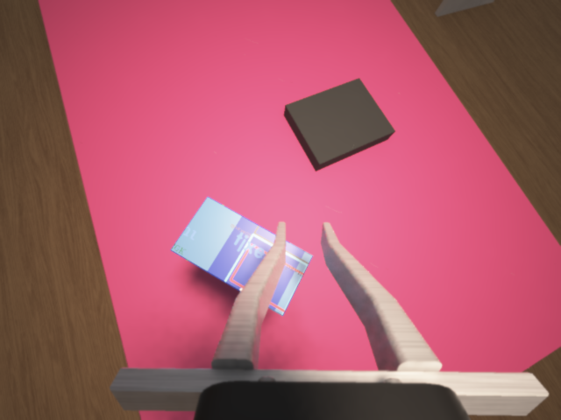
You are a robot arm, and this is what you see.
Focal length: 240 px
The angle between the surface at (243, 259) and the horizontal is 0 deg.
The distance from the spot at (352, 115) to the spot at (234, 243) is 31.2 cm.
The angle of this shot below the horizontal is 74 deg.
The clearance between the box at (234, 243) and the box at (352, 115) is 15.1 cm.
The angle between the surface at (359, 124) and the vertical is 90 deg.
